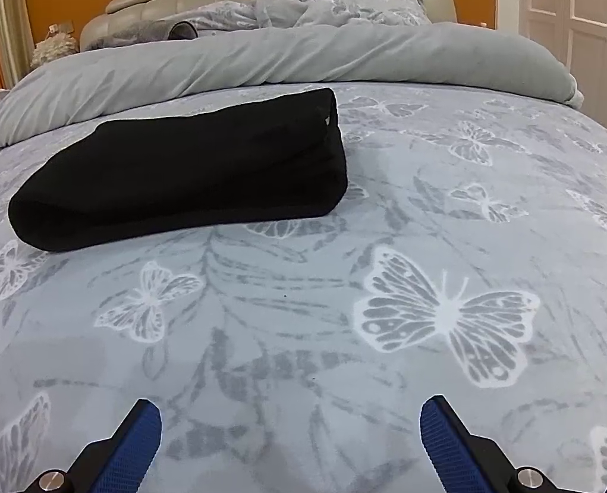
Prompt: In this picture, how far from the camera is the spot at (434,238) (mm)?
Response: ~255 mm

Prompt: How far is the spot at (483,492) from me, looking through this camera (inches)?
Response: ~2.5 in

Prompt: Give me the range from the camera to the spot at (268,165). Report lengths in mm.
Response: ~263 mm

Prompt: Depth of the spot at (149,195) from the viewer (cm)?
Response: ~26.6 cm

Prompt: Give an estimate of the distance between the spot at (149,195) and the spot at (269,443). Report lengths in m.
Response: ~0.205 m

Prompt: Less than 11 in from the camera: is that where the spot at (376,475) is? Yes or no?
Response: yes

